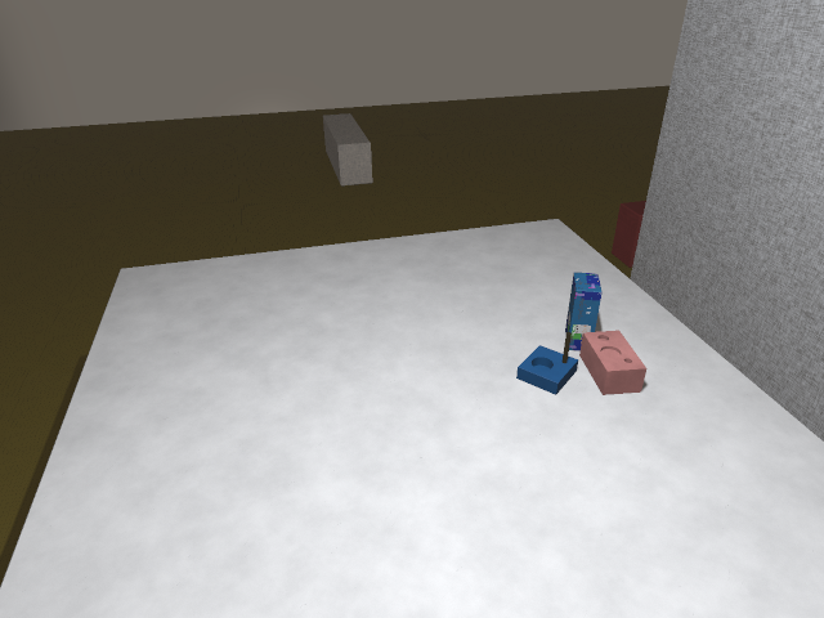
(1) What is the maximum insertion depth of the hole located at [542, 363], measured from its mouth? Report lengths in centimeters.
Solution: About 1.5 centimetres
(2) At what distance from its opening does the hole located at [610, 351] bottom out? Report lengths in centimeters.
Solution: About 0.5 centimetres
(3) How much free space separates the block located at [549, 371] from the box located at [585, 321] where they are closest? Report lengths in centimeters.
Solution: About 4.1 centimetres
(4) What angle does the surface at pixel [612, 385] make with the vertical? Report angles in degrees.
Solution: About 0°
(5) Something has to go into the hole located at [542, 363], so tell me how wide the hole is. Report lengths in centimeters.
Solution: About 3.1 centimetres
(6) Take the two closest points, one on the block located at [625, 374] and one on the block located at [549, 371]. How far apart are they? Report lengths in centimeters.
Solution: About 1.7 centimetres
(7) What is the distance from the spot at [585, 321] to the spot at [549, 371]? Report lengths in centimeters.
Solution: About 10.7 centimetres
